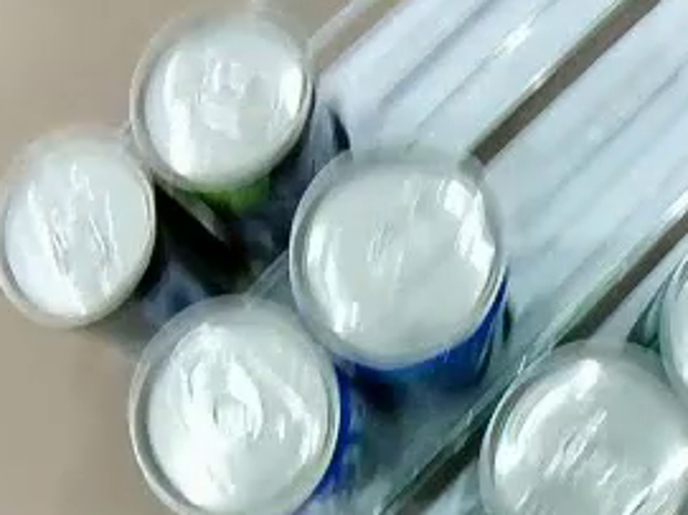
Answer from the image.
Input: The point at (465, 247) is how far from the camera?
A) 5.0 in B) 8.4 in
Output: B)
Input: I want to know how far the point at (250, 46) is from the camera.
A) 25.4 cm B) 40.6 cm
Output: A)
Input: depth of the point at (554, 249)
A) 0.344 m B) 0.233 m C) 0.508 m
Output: A)
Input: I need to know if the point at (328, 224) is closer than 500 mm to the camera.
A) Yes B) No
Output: A)
